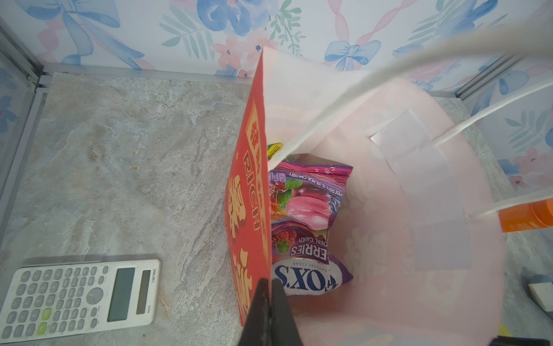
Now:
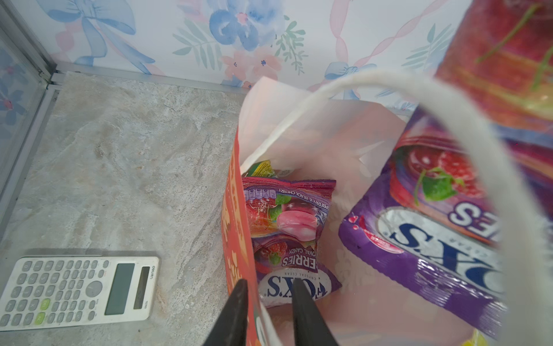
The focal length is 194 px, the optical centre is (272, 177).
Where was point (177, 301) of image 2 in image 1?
[181, 303]
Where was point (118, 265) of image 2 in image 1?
[118, 270]
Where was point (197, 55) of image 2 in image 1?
[187, 45]
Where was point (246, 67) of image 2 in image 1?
[240, 54]
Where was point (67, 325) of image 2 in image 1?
[70, 334]
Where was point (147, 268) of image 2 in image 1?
[148, 272]
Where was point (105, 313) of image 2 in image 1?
[108, 320]
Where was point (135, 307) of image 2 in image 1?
[138, 312]
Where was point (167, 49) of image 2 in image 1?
[155, 41]
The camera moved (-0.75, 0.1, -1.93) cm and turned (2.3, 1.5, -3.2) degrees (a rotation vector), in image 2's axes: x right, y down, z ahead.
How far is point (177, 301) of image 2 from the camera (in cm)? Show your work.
In image 1: (181, 303)
Lens distortion: small, but non-square pixels can throw off triangulation
Estimated depth ≈ 29.4 cm
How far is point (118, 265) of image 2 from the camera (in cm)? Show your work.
In image 1: (118, 270)
Lens distortion: small, but non-square pixels can throw off triangulation
Estimated depth ≈ 28.1 cm
